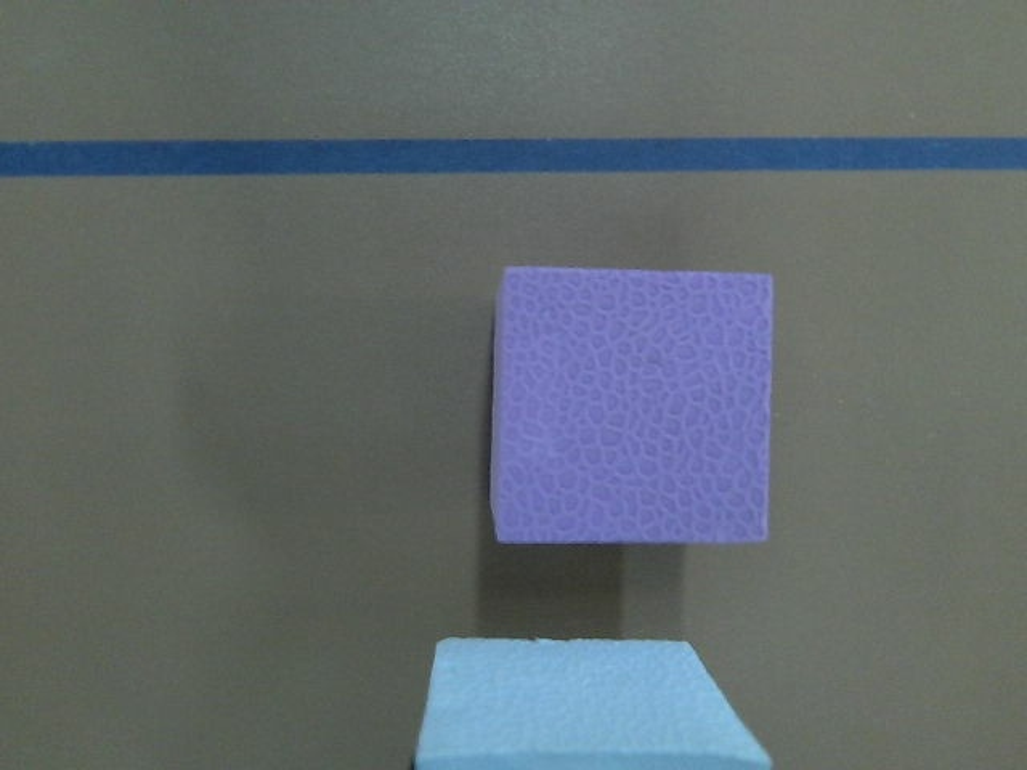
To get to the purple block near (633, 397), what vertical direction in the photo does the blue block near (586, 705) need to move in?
up

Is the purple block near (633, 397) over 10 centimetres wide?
No

